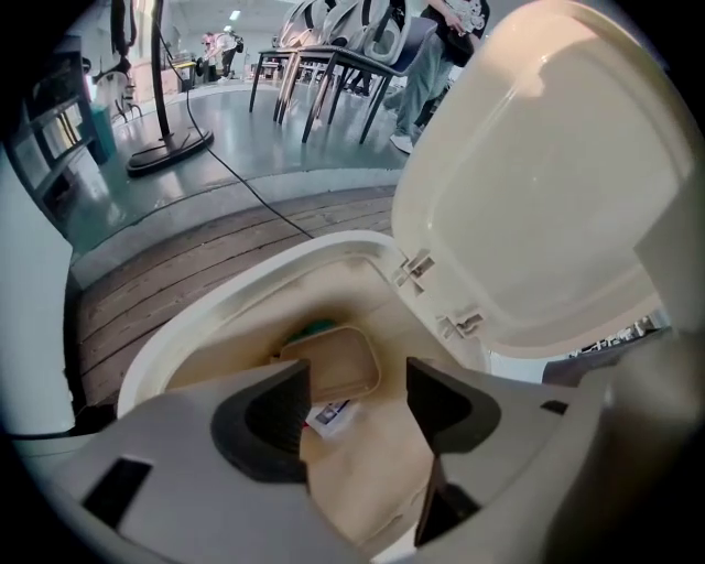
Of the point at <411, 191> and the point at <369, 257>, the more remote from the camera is the point at <369, 257>.
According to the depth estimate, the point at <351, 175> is 0.624 meters from the camera.
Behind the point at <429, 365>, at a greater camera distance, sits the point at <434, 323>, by 0.066 meters.
